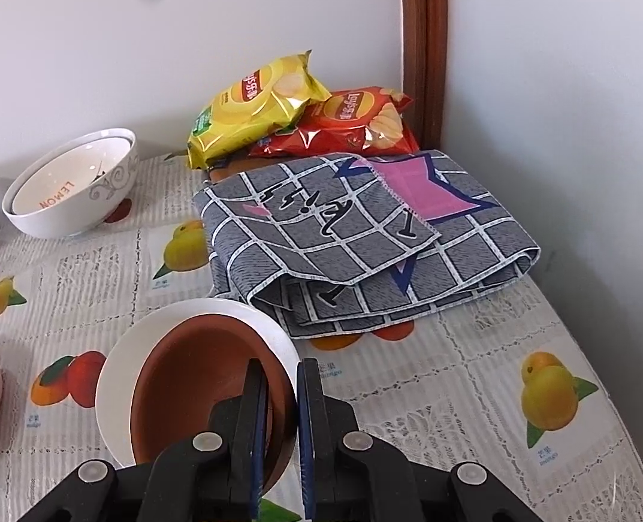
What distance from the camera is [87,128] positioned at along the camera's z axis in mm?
445

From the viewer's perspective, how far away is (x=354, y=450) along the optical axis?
0.236ft

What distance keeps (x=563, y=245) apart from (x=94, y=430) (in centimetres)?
52.3

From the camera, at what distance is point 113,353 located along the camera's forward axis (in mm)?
196

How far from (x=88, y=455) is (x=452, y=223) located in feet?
1.132

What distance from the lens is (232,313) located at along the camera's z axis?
22.1 cm

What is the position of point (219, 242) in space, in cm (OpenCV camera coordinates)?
(-7.6, -1.4, 27.0)

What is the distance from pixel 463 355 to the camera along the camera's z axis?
256mm

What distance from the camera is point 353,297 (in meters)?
0.274

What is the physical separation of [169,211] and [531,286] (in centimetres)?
38.8

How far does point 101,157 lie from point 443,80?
0.531 meters

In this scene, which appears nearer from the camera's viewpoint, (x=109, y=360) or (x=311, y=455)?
(x=311, y=455)

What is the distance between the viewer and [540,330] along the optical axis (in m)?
0.267

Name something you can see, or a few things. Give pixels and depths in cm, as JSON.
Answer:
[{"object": "folded checked cloth", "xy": [365, 240], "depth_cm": 30.5}]

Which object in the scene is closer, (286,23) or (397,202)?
(397,202)

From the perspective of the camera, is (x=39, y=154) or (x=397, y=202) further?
(x=39, y=154)

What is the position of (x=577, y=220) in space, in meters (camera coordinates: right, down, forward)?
(0.304, -0.050, 0.357)

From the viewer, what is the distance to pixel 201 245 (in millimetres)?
345
